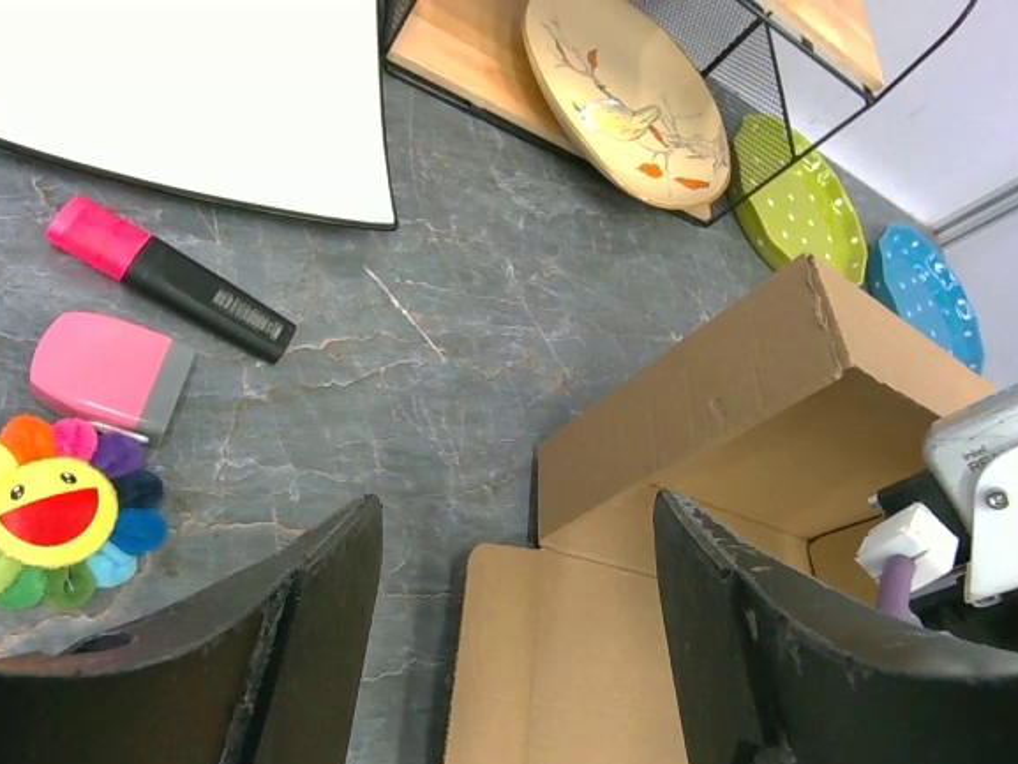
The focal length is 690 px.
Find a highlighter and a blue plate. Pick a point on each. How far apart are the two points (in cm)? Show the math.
Highlighter: pixel (85, 230), depth ~ 28.7 cm
Blue plate: pixel (913, 281), depth ~ 77.4 cm
Gap in the image plane ~ 62.7 cm
Depth gap = 77.4 - 28.7 = 48.7 cm
Straight-line distance = sqrt(gap in the image plane**2 + depth gap**2) = sqrt(62.7**2 + 48.7**2) = 79.4 cm
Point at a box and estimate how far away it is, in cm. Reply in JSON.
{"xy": [787, 366], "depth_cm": 26.2}
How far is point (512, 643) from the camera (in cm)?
34.7
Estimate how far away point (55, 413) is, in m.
0.272
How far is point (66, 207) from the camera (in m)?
0.286
